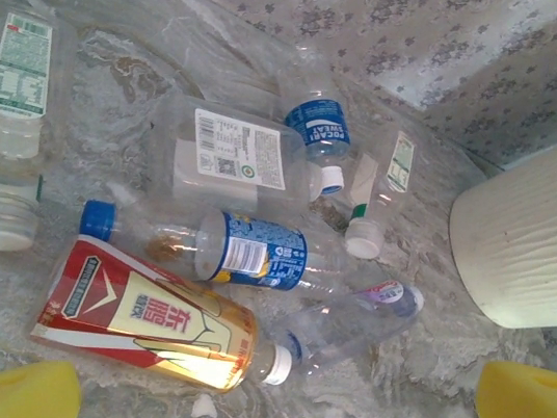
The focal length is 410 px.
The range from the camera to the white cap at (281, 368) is 311 mm.
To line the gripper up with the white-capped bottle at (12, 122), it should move 163 mm left and 25 mm up.
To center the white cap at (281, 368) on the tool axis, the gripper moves 4 mm right and 157 mm down.
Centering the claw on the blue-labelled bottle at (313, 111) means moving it 37 mm right and 3 mm up.
